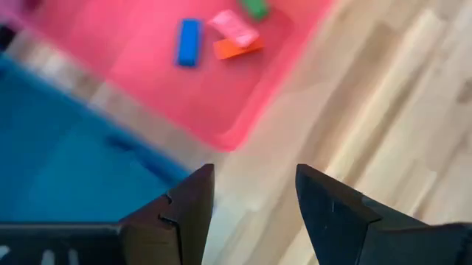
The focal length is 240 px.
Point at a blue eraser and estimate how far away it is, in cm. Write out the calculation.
Pixel: (190, 33)
Edges: (187, 65), (192, 18)
Apparent span = sqrt((192 - 187)^2 + (65 - 18)^2) = 47 px
Real span ≈ 5.0 cm
Distance from the camera = focal length * real span / apparent span = 240 * 5.0 / 47 = 25.5 cm
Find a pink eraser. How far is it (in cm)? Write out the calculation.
Pixel: (226, 22)
Edges: (217, 14), (252, 42)
Apparent span = sqrt((252 - 217)^2 + (42 - 14)^2) = 45 px
Real span ≈ 5.0 cm
Distance from the camera = focal length * real span / apparent span = 240 * 5.0 / 45 = 26.7 cm
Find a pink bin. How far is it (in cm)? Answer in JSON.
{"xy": [116, 33], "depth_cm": 25.4}
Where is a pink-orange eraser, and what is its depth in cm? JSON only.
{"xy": [226, 50], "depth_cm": 25.8}
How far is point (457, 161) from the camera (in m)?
0.306
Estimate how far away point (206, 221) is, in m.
0.088
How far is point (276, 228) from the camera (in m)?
0.281
